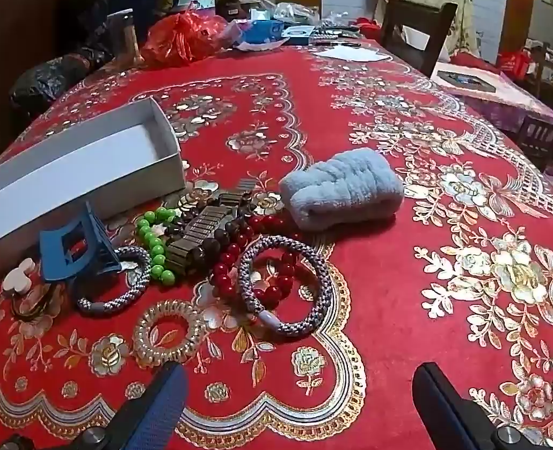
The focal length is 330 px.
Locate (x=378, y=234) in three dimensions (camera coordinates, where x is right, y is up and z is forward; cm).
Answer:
(7.1, -0.6, 22.6)

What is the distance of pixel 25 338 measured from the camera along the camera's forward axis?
174 mm

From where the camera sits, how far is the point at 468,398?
0.132 metres

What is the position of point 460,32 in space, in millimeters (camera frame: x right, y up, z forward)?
(1591, 1835, 2304)

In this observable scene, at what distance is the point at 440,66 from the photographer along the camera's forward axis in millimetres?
1947

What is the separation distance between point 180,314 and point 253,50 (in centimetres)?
72.9

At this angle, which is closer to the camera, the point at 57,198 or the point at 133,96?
the point at 57,198

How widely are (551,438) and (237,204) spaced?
25.9cm

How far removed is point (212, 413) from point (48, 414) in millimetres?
104

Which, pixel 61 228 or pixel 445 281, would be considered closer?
pixel 445 281

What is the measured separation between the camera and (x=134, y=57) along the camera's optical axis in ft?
2.620

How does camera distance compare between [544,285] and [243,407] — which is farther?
[544,285]

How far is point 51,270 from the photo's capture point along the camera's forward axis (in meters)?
0.178

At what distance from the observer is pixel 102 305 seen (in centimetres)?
18.5

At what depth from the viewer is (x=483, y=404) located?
12.8cm

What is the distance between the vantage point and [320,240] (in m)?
0.225

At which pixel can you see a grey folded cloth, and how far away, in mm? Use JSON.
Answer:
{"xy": [340, 190], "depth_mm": 216}

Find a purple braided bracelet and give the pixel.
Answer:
(286, 285)

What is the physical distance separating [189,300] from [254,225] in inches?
2.74
